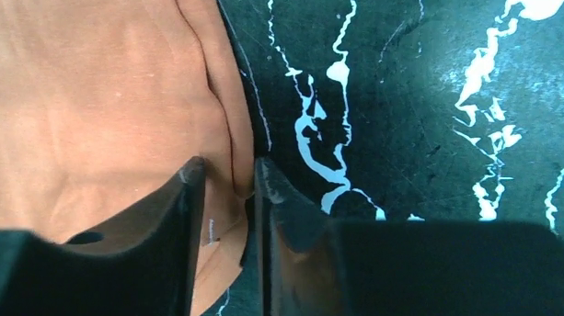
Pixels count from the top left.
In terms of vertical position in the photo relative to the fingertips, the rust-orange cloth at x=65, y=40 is further up.
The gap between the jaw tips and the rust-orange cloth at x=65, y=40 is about 8 cm.
